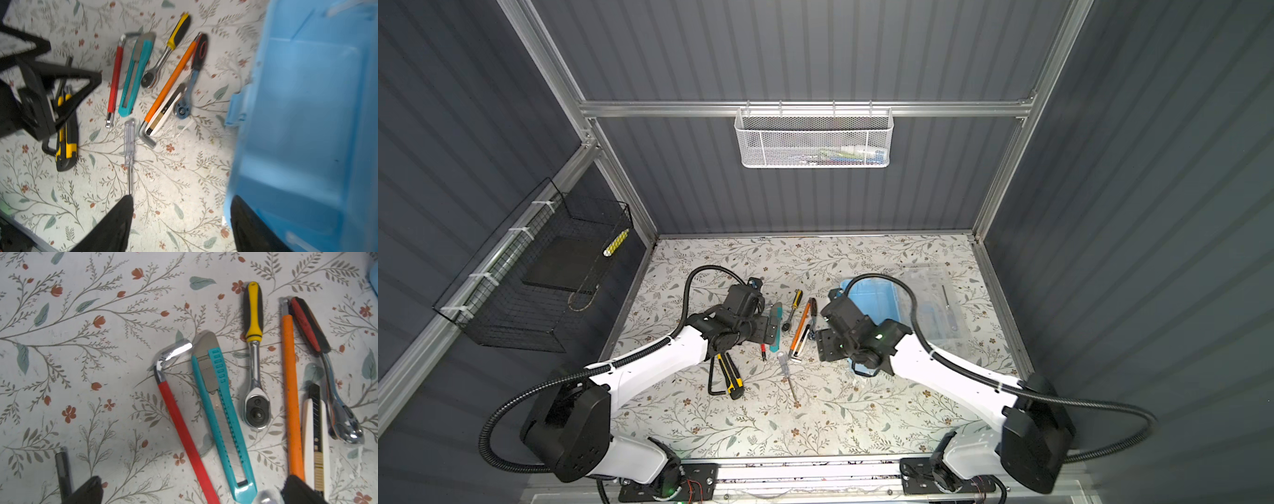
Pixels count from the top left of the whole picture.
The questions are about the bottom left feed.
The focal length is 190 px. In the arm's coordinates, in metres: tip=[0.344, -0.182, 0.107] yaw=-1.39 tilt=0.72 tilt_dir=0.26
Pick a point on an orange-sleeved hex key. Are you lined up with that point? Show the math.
Orange-sleeved hex key: pixel (291, 392)
Going straight down, the gripper lands at: (197, 461)
Error right in the picture ~ 0.095 m
Error up in the picture ~ 0.061 m
Picture right, in the arm's axes = (cos(yaw), sin(yaw)) = (cos(-1.39), sin(-1.39)) = (0.180, -0.984)
Picture up, in the arm's axes = (-sin(yaw), cos(yaw)) = (0.984, 0.180)
Move = error right * picture right + error up * picture up = 0.095 * (0.180, -0.984) + 0.061 * (0.984, 0.180) = (0.077, -0.082) m
New position = tip + move = (0.344, -0.182) + (0.077, -0.082) = (0.421, -0.264) m
Distance to move = sqrt(0.077**2 + (-0.082)**2) = 0.112 m
Lined up (within 0.02 m)? 0.112 >= 0.02, so no
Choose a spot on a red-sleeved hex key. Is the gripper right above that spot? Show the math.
Red-sleeved hex key: pixel (182, 427)
Going straight down, the gripper lands at: (197, 461)
Error right in the picture ~ -0.014 m
Error up in the picture ~ 0.030 m
Picture right, in the arm's axes = (cos(yaw), sin(yaw)) = (cos(-1.39), sin(-1.39)) = (0.180, -0.984)
Picture up, in the arm's axes = (-sin(yaw), cos(yaw)) = (0.984, 0.180)
Move = error right * picture right + error up * picture up = -0.014 * (0.180, -0.984) + 0.030 * (0.984, 0.180) = (0.027, 0.019) m
New position = tip + move = (0.344, -0.182) + (0.027, 0.019) = (0.371, -0.163) m
Distance to move = sqrt(0.027**2 + 0.019**2) = 0.033 m
Lined up (within 0.02 m)? 0.033 >= 0.02, so no
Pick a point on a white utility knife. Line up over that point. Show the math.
White utility knife: pixel (315, 438)
Going straight down, the gripper lands at: (197, 461)
Error right in the picture ~ 0.112 m
Error up in the picture ~ 0.020 m
Picture right, in the arm's axes = (cos(yaw), sin(yaw)) = (cos(-1.39), sin(-1.39)) = (0.180, -0.984)
Picture up, in the arm's axes = (-sin(yaw), cos(yaw)) = (0.984, 0.180)
Move = error right * picture right + error up * picture up = 0.112 * (0.180, -0.984) + 0.020 * (0.984, 0.180) = (0.040, -0.107) m
New position = tip + move = (0.344, -0.182) + (0.040, -0.107) = (0.384, -0.289) m
Distance to move = sqrt(0.040**2 + (-0.107)**2) = 0.114 m
Lined up before moving (within 0.02 m)? 0.114 >= 0.02, so no
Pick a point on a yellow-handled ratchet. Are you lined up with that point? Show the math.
Yellow-handled ratchet: pixel (254, 357)
Going straight down, the gripper lands at: (197, 461)
Error right in the picture ~ 0.060 m
Error up in the picture ~ 0.095 m
Picture right, in the arm's axes = (cos(yaw), sin(yaw)) = (cos(-1.39), sin(-1.39)) = (0.180, -0.984)
Picture up, in the arm's axes = (-sin(yaw), cos(yaw)) = (0.984, 0.180)
Move = error right * picture right + error up * picture up = 0.060 * (0.180, -0.984) + 0.095 * (0.984, 0.180) = (0.104, -0.042) m
New position = tip + move = (0.344, -0.182) + (0.104, -0.042) = (0.448, -0.224) m
Distance to move = sqrt(0.104**2 + (-0.042)**2) = 0.112 m
Lined up (within 0.02 m)? 0.112 >= 0.02, so no
